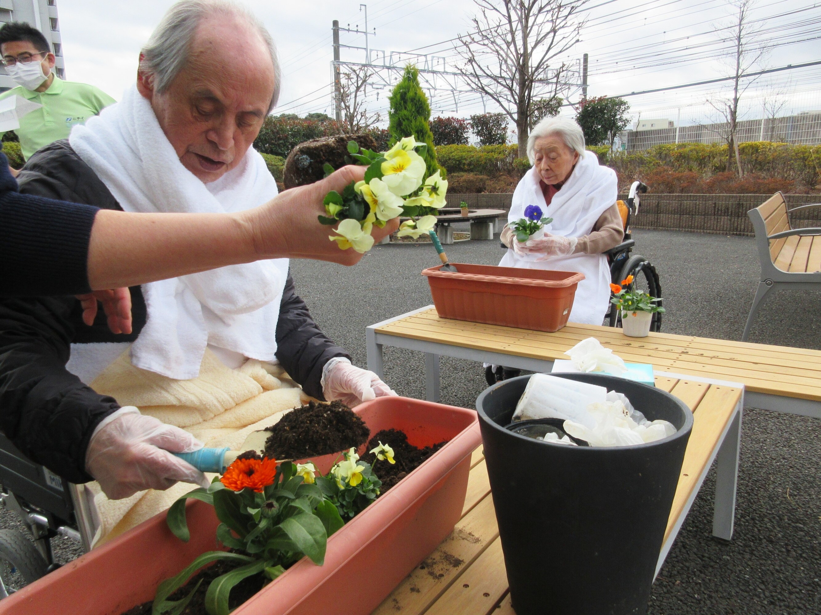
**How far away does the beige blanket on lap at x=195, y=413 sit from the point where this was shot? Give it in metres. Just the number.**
1.37

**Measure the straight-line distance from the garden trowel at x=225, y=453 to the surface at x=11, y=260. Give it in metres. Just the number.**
0.47

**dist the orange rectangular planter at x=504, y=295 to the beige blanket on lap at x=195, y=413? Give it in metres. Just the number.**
1.24

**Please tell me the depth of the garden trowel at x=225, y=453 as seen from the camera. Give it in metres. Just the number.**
1.12

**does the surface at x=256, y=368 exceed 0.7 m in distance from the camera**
yes

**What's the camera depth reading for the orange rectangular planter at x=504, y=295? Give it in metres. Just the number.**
2.29

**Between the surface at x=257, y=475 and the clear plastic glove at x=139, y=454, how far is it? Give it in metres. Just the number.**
0.34

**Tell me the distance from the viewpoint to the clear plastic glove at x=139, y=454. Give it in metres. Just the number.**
1.08

